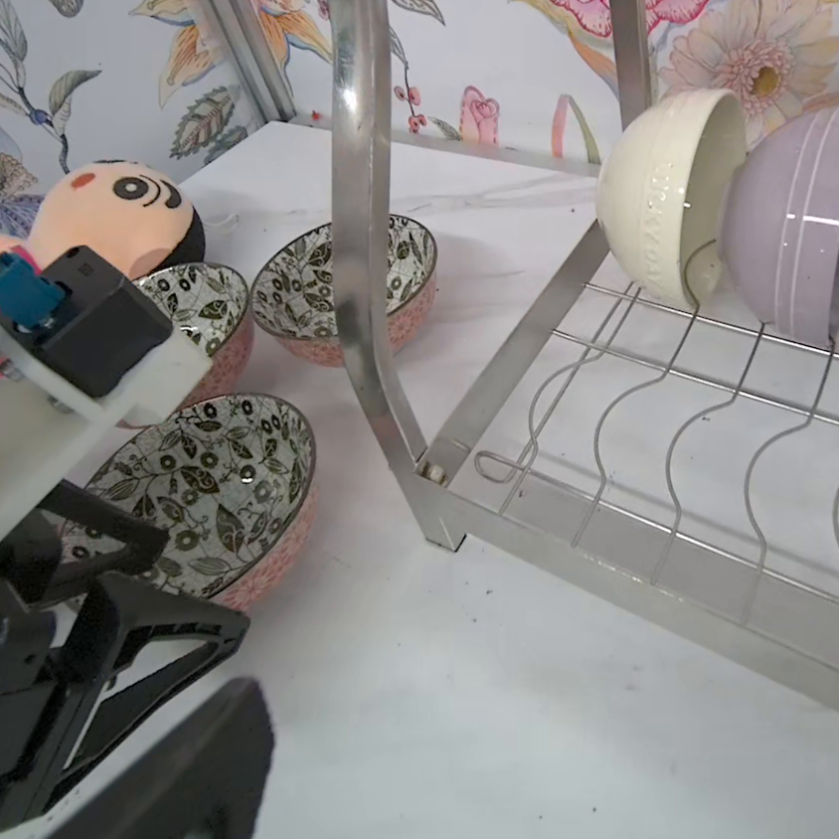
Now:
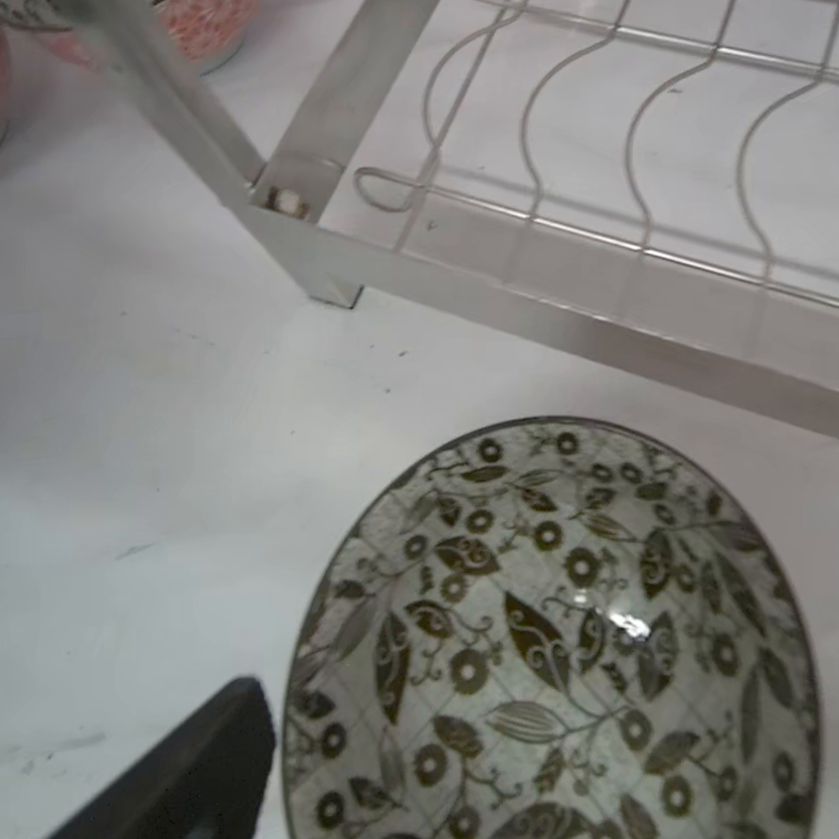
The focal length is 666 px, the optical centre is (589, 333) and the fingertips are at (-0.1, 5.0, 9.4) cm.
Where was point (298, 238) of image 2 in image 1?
[432, 496]
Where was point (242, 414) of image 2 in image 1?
[364, 625]
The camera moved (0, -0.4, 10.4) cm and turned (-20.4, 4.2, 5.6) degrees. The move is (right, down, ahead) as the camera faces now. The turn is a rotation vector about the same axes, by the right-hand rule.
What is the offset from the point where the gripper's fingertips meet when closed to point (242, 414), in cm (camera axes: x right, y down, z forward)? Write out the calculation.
In image 1: (364, 625)
Lens distortion: small
Corrected for the turn = (364, 625) rotated by (20.4, -4.2, -5.6) degrees = (348, 396)
Shift in x = 348 - 242 = 106 px
Pixels from centre = 348 - 589 = -241 px
Depth = (focal length * move right - pixels from centre * move ahead) / shift = (666 * 0 - (-241) * 10.4) / 106 = (0 - (-2506.4)) / 106 = 2506.4 / 106 = 23.6 cm
Right of the camera ~ -12.2 cm
Down from the camera ~ 2.7 cm
Offset = (right, down, depth) - fingertips = (-12.2, 2.7, 23.6) - (-0.1, 5.0, 9.4) = (-12.1, -2.3, 14.2) cm
Between the fingers? no
